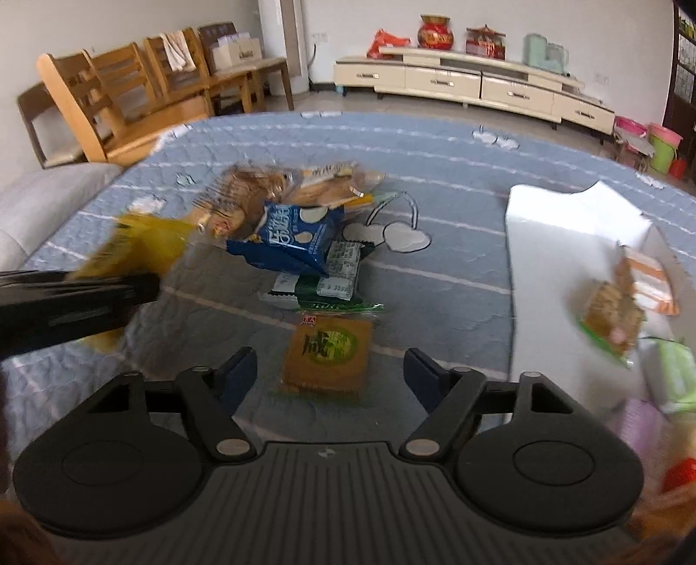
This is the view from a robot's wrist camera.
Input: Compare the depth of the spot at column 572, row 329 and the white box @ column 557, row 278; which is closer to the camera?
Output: the spot at column 572, row 329
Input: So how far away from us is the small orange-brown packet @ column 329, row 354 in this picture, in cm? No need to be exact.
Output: about 16 centimetres
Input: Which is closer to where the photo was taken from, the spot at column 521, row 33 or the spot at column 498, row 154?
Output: the spot at column 498, row 154
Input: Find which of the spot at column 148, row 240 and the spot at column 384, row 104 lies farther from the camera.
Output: the spot at column 384, row 104
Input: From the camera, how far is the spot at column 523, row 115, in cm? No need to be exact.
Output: about 198 centimetres
